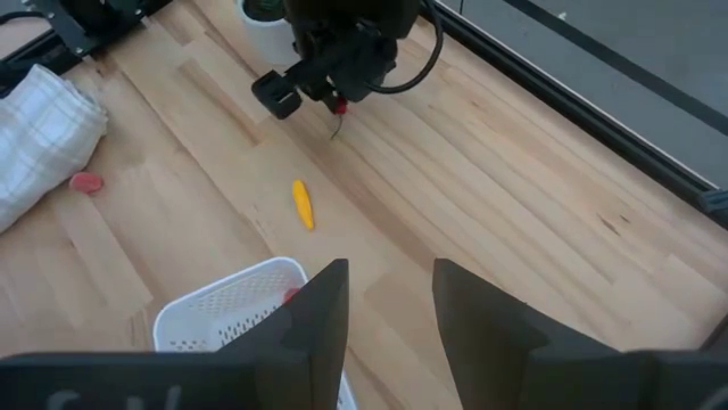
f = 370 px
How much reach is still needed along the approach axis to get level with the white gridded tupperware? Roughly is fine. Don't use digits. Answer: twenty-four centimetres
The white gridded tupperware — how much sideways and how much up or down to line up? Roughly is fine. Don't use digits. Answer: seventeen centimetres left and nineteen centimetres down
